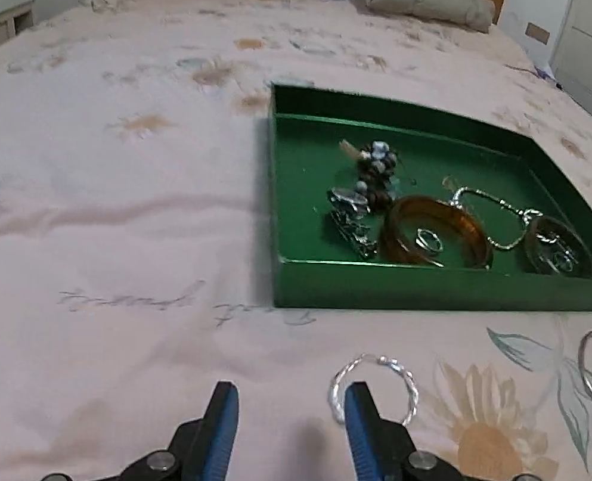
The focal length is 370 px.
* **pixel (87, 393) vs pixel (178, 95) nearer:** Pixel (87, 393)
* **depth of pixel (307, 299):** 17.7cm
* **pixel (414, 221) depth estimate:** 24.1cm
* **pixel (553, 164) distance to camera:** 32.0cm
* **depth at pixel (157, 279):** 18.6cm
